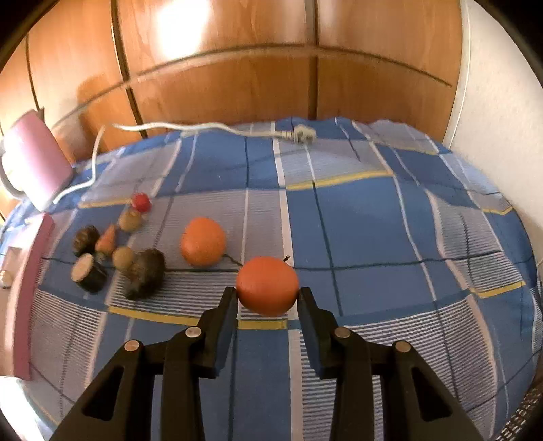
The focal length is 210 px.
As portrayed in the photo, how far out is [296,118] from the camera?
378 mm

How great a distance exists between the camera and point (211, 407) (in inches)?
3.90

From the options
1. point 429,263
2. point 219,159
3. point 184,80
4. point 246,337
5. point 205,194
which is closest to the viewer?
point 246,337

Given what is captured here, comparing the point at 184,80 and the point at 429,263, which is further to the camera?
the point at 184,80

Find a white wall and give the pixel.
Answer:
(499, 101)

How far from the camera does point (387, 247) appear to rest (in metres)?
0.176

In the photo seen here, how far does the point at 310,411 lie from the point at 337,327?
73 mm

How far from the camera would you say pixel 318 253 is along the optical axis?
0.581 feet

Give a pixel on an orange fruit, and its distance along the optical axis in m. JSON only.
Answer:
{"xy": [267, 286], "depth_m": 0.115}

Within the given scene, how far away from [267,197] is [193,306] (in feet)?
0.449

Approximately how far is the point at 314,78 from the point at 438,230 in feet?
1.131

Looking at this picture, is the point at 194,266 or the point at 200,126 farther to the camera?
the point at 200,126

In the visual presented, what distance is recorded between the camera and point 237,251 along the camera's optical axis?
0.605ft

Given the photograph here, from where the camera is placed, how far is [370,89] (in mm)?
313

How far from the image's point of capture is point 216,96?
33.9 centimetres

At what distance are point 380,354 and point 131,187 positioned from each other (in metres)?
0.346

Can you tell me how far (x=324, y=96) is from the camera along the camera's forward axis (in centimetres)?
34.0

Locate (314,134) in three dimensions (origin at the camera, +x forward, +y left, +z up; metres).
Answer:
(0.287, -0.072, 0.157)

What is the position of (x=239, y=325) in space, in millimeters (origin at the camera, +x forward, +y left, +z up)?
(141, 20, -64)

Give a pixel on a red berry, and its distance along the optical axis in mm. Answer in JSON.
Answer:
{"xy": [141, 201], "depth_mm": 216}
